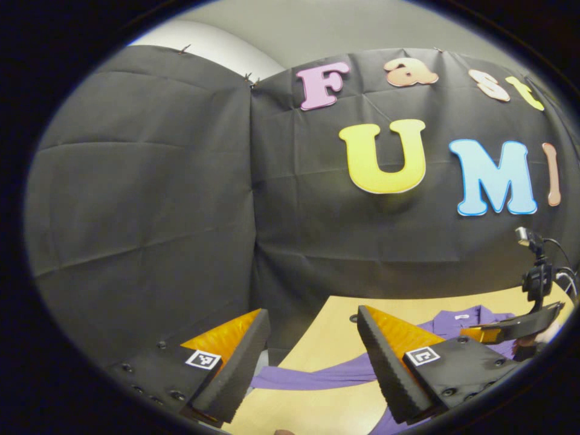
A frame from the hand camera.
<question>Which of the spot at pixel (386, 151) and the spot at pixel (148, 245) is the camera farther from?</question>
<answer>spot at pixel (386, 151)</answer>
